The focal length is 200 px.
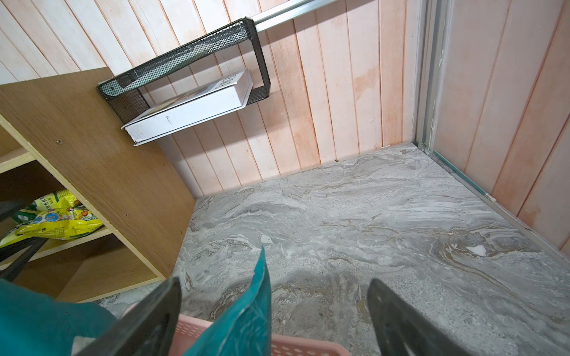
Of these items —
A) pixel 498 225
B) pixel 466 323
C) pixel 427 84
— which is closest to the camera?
pixel 466 323

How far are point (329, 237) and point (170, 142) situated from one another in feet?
1.682

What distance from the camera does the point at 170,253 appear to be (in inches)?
18.52

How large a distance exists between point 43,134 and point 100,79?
185 millimetres

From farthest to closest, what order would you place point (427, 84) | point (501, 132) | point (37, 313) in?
point (427, 84)
point (501, 132)
point (37, 313)

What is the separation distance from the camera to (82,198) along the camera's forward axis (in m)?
0.316

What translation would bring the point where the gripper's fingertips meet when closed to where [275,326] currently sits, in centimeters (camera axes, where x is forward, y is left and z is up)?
(21.7, -0.3, -17.0)

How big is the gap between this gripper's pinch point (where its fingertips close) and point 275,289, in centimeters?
29.8

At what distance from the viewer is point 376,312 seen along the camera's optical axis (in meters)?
0.089

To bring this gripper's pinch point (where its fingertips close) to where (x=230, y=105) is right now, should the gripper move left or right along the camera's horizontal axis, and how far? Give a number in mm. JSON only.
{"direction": "left", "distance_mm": 85}

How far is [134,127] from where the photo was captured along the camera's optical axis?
416 millimetres

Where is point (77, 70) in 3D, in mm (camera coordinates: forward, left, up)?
(515, 508, 254)

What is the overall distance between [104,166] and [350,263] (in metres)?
0.473

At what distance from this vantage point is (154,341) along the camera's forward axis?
0.225 ft

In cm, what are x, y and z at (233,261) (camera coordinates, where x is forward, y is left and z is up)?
(43.4, 8.8, -17.4)

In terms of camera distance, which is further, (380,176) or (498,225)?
(380,176)

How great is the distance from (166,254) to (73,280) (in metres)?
0.298

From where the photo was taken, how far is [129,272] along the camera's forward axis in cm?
48.5

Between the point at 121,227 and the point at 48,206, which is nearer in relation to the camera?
the point at 121,227

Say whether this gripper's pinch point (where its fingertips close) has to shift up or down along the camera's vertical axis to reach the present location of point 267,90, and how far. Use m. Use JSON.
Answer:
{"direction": "up", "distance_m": 0.208}

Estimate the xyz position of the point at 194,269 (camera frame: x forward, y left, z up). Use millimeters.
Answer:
(448, 178, -198)

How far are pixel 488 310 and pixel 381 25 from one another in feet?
1.688

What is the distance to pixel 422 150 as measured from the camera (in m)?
0.546

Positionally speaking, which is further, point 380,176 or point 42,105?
point 380,176

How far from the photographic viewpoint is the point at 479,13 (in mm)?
354

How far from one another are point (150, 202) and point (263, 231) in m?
0.263

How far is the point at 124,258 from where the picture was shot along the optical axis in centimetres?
52.8
